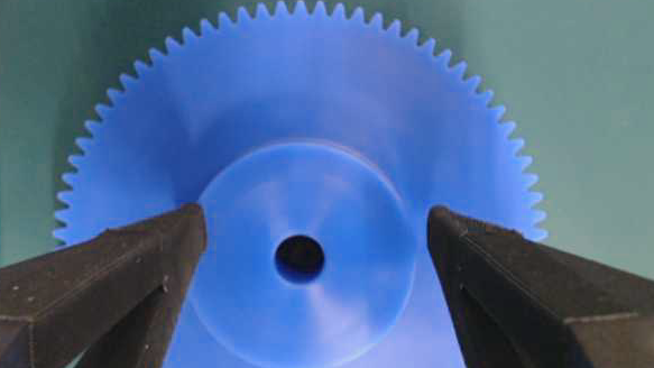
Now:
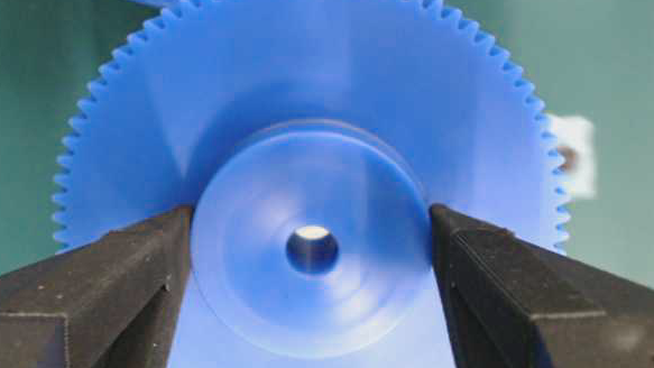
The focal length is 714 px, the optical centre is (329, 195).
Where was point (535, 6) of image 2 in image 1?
out of view
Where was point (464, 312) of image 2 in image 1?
on the gripper
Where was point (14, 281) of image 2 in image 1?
on the gripper
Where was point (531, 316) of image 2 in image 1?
on the gripper
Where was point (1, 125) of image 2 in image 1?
out of view
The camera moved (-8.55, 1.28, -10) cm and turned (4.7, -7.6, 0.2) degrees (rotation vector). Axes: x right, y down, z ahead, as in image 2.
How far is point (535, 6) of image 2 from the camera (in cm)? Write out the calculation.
In image 1: out of view, so can't triangulate
Depth by eye: about 27.4 cm
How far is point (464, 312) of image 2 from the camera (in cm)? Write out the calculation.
In image 1: it moves with the camera, so can't triangulate
Depth by eye: about 13.7 cm
